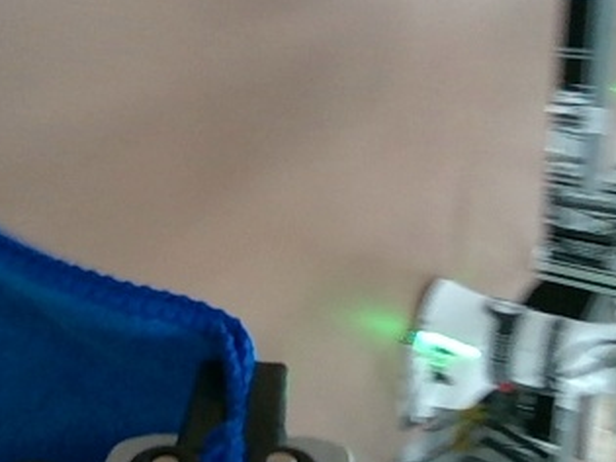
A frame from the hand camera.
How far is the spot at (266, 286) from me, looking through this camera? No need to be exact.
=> It's about 80 centimeters away.
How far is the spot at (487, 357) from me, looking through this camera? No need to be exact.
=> It's about 131 centimeters away.
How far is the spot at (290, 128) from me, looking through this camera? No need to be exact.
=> It's about 78 centimeters away.
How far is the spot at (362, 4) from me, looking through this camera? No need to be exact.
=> It's about 86 centimeters away.
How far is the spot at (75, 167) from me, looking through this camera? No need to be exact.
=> It's about 54 centimeters away.
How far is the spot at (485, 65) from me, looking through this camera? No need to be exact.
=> It's about 127 centimeters away.
